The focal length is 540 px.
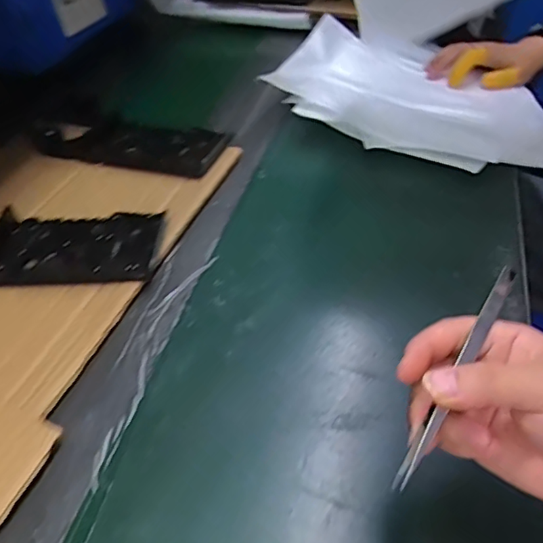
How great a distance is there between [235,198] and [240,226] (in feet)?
0.126

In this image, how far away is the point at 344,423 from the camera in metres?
0.355

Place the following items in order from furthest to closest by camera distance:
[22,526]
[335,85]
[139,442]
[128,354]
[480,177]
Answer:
[335,85] > [480,177] > [128,354] > [139,442] > [22,526]

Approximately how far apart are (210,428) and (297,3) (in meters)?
0.704

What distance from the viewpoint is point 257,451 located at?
1.124ft

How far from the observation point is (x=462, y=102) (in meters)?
0.644

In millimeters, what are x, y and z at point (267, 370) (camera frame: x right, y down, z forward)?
(-3, 70, 385)

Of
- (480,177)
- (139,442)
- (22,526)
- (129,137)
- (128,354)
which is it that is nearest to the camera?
(22,526)

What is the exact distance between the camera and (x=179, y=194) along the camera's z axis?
0.505 m

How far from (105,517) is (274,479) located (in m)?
0.100

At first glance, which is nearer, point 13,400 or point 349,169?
point 13,400

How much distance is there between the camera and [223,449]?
0.342 m

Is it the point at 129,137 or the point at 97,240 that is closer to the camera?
the point at 97,240

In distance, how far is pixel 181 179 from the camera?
532 millimetres

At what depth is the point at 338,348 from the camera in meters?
0.400

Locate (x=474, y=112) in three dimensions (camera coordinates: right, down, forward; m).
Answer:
(0.232, -0.182, 0.619)

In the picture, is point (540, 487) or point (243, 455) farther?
point (243, 455)

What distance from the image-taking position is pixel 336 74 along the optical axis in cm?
66.9

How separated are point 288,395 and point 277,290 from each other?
0.097 m

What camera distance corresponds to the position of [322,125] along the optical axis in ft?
1.921

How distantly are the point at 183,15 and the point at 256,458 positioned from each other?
72.0 centimetres

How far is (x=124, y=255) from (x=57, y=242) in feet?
0.221

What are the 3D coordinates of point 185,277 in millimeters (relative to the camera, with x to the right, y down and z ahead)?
(-71, 5, 446)
